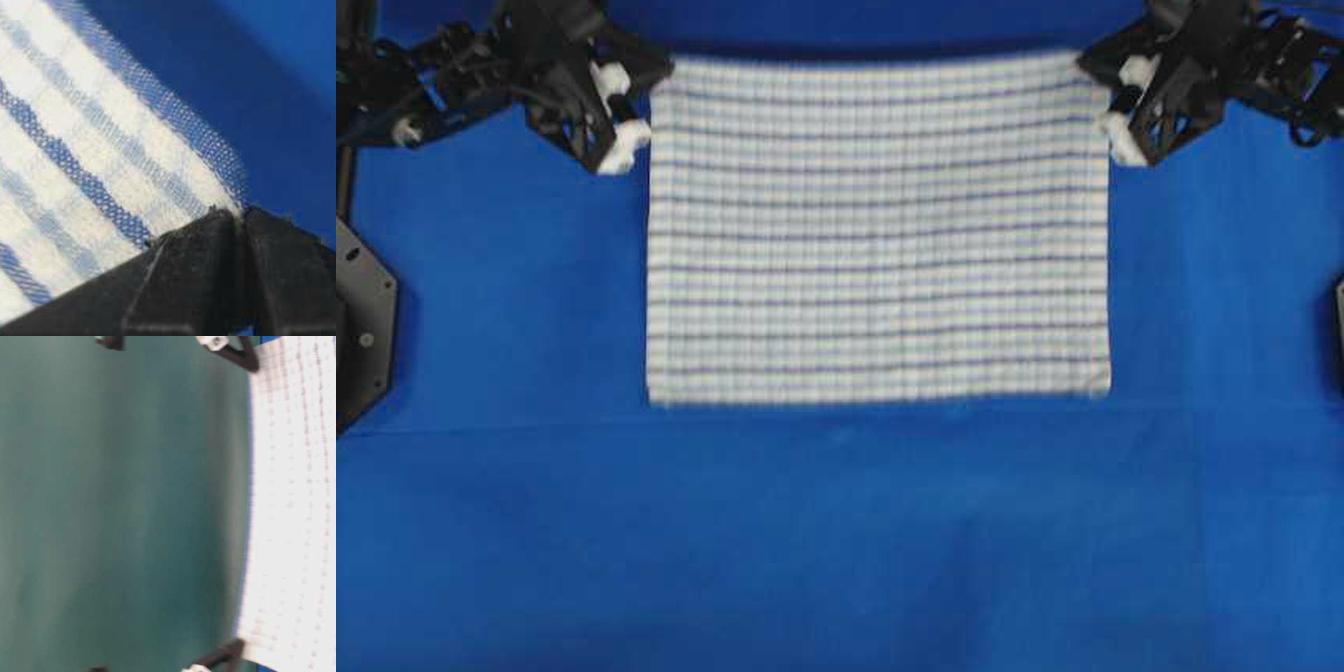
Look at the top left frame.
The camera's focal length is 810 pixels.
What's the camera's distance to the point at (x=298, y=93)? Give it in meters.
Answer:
0.225 meters or so.
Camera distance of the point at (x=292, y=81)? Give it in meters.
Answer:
It's about 0.226 meters away.
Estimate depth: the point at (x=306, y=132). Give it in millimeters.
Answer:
I'd say 222 millimeters.
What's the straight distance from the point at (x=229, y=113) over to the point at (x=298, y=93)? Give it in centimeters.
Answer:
Straight line: 2.0 centimeters.
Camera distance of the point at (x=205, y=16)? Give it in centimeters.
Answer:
About 23.5 centimeters.
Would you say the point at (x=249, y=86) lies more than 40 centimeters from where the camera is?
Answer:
No.
